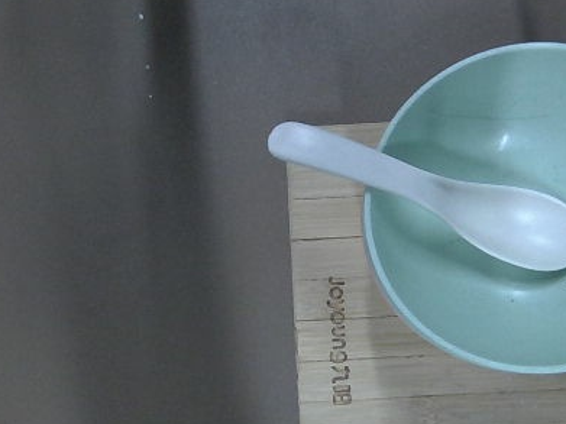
farther from camera (point 183,242 vs point 463,275):
Point 183,242
direct distance point 377,405–point 343,120:
6.4 in
camera-to-point 116,20 distance:
15.9 in
3D dist point 463,275 to point 162,225:
6.9 in
point 343,120 camera range:
15.3 in
viewer distance to point 162,225:
15.3 in
distance from camera to point 377,405:
14.2 in
point 304,220 distance from lens:
14.7 in
